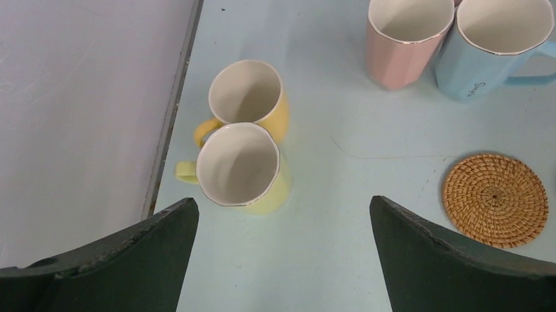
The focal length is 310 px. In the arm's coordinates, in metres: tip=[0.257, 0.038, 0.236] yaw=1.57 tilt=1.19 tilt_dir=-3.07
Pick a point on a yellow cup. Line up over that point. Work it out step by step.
Yellow cup: pixel (246, 93)
Going straight down, the gripper lands at: (319, 240)
Offset right in the image ≈ -0.074 m
Offset up in the image ≈ 0.165 m
Image right, in the arm's axes = (cos(yaw), sin(yaw)) = (cos(1.57), sin(1.57)) = (0.001, 1.000)
Image up, in the arm's axes = (-sin(yaw), cos(yaw)) = (-1.000, 0.001)
Move = offset right × image right + offset up × image up = -0.074 × (0.001, 1.000) + 0.165 × (-1.000, 0.001) = (-0.165, -0.074) m
Target = tip + move = (0.257, 0.038) + (-0.165, -0.074) = (0.092, -0.036) m
Distance to move = √((-0.165)² + (-0.074)²) = 0.181 m
Lined up already (within 0.02 m)? 0.181 ≥ 0.02, so no
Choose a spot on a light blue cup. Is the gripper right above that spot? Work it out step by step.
Light blue cup: pixel (501, 30)
Going straight down, the gripper lands at: (319, 240)
Offset right in the image ≈ 0.202 m
Offset up in the image ≈ 0.201 m
Image right, in the arm's axes = (cos(yaw), sin(yaw)) = (cos(1.57), sin(1.57)) = (0.001, 1.000)
Image up, in the arm's axes = (-sin(yaw), cos(yaw)) = (-1.000, 0.001)
Move = offset right × image right + offset up × image up = 0.202 × (0.001, 1.000) + 0.201 × (-1.000, 0.001) = (-0.201, 0.202) m
Target = tip + move = (0.257, 0.038) + (-0.201, 0.202) = (0.056, 0.240) m
Distance to move = √((-0.201)² + 0.202²) = 0.285 m
Lined up (within 0.02 m)? 0.285 ≥ 0.02, so no
